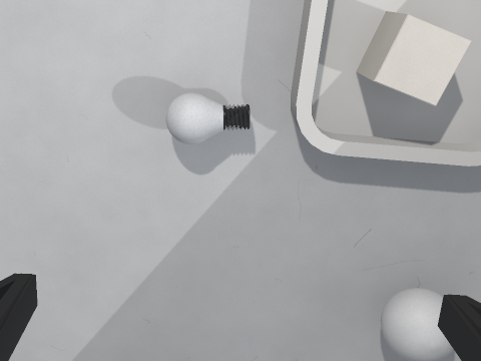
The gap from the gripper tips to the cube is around 0.19 m.
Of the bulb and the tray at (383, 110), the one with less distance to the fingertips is the bulb.
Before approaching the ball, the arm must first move 0.11 m to the right and 0.11 m down.
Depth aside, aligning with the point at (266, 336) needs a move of 0.04 m to the right and 0.14 m down.
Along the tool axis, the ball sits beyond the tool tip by 0.16 m.
